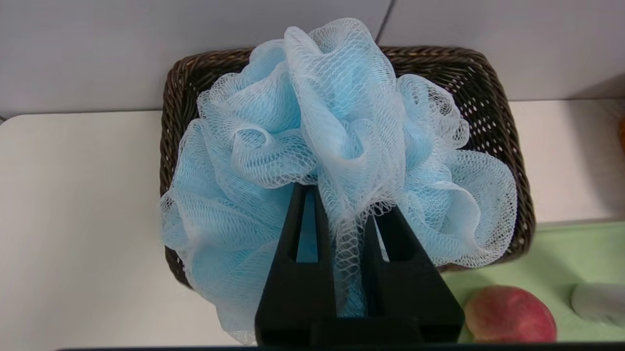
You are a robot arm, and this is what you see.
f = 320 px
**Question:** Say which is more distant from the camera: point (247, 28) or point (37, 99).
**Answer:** Point (37, 99).

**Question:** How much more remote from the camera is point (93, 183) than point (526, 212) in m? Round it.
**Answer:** Approximately 0.09 m.

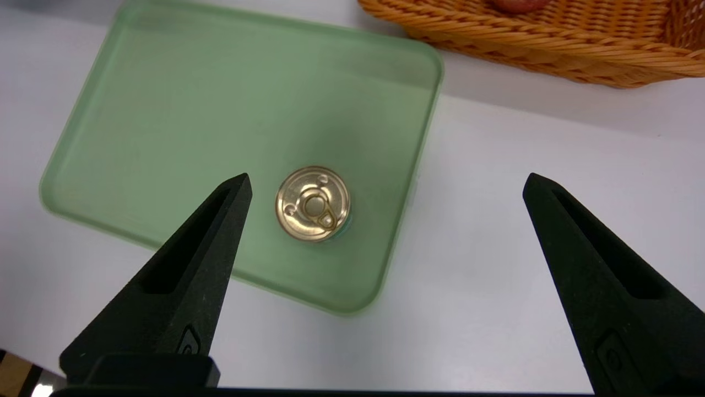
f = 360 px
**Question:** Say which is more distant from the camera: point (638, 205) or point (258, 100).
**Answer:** Point (258, 100).

